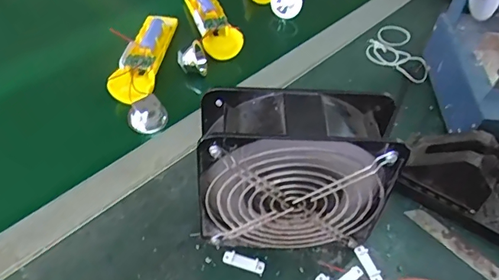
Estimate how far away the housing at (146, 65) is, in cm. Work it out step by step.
Edges: (170, 17), (121, 102)
Actual size ≈ 12.6 cm
Apparent size = √((170 - 121)² + (102 - 17)²) = 98 px
Focal length ≈ 450 px
Distance = focal length × actual size / apparent size = 450 × 12.6 / 98 = 57.9 cm
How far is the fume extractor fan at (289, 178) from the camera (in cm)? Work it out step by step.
Edges: (196, 154), (409, 154)
Actual size ≈ 17.7 cm
Apparent size = 409 - 196 = 213 px
Distance = focal length × actual size / apparent size = 450 × 17.7 / 213 = 37.4 cm
